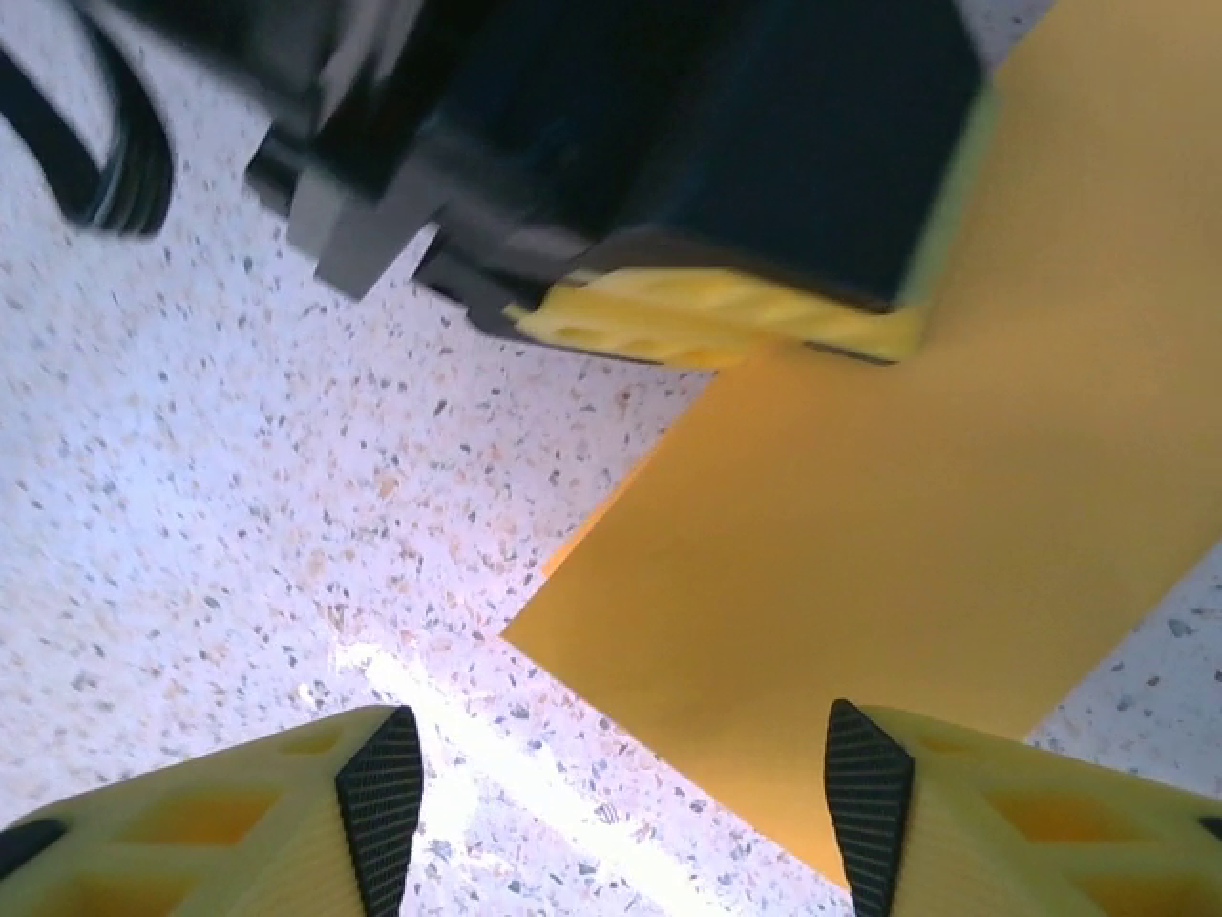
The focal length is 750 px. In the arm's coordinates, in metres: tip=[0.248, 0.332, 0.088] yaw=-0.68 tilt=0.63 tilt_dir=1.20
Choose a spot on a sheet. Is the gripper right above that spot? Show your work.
Sheet: pixel (915, 495)
Going straight down, the gripper lands at: (698, 666)
Gap right in the image: about 0.043 m
Gap up in the image: about 0.034 m
Image right, in the arm's axes = (cos(yaw), sin(yaw)) = (cos(-0.68), sin(-0.68)) = (0.778, -0.629)
Image up, in the arm's axes = (-sin(yaw), cos(yaw)) = (0.629, 0.778)
Move = gap right * image right + gap up * image up = 0.043 * (0.778, -0.629) + 0.034 * (0.629, 0.778) = (0.055, -0.001) m
Goal = tip + move = (0.248, 0.332) + (0.055, -0.001) = (0.303, 0.331) m
Distance to move = sqrt(0.055^2 + (-0.001)^2) = 0.055 m
Lined up (within 0.02 m)? 0.055 >= 0.02, so no
